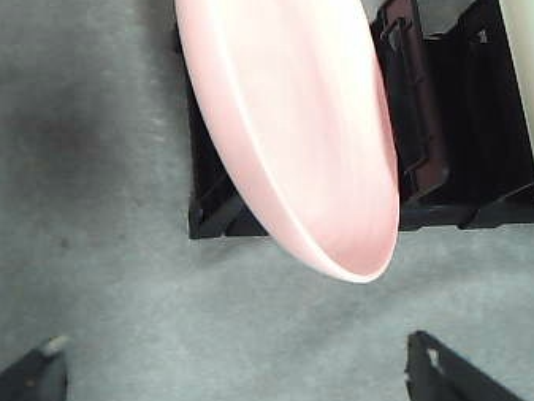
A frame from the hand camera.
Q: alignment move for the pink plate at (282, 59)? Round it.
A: Right 0.02 m; up 0.01 m
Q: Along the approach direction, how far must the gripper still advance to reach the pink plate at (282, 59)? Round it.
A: 0.23 m
